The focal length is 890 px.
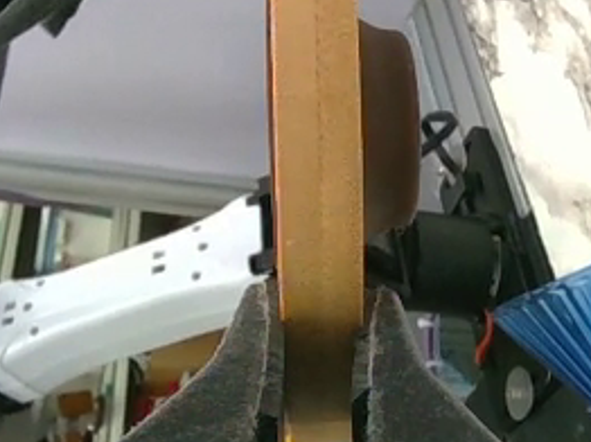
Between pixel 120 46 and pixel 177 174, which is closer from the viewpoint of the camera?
pixel 120 46

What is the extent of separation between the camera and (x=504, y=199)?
21.50 inches

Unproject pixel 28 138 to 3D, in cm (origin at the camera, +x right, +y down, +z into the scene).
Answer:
(-24.5, -7.6, 83.5)

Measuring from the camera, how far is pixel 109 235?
280.3 cm

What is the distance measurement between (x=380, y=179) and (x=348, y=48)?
1.46 inches

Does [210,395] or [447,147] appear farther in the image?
[447,147]

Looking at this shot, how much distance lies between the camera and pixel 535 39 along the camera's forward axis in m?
0.535

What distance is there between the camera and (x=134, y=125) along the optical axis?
83.1cm

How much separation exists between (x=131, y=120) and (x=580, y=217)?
48.1 centimetres

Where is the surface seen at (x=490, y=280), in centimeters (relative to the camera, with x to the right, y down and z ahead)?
(11.7, 3.6, 52.3)

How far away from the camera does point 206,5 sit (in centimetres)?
73.7

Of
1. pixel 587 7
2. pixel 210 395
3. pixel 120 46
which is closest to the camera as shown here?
pixel 210 395

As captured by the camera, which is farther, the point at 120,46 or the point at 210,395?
the point at 120,46

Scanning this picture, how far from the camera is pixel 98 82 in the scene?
791 mm

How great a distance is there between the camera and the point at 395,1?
2.465ft

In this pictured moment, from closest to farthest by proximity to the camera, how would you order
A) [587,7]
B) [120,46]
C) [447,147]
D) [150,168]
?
1. [587,7]
2. [447,147]
3. [120,46]
4. [150,168]

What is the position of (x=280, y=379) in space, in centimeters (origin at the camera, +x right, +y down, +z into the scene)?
(-0.2, 1.9, 10.6)

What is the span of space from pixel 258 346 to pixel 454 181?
50.2cm

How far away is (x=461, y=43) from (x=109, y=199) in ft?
1.229

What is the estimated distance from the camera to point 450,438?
3.29 inches

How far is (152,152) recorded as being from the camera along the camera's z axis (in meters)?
0.861

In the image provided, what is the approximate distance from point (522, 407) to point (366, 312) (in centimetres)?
39.9

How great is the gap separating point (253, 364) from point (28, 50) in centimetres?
70.7
